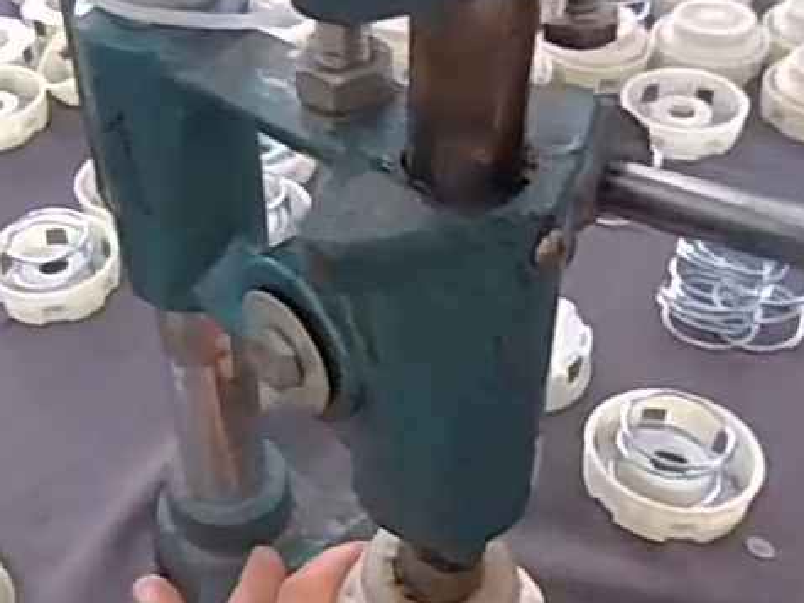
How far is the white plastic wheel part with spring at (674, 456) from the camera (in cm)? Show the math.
Opposite edges: (582, 465), (766, 465)
Actual size ≈ 7.3 cm
Size in the image = 766 - 582 = 184 px
Focal length ≈ 1130 px
Distance = focal length · actual size / size in the image = 1130 · 7.3 / 184 = 44.8 cm
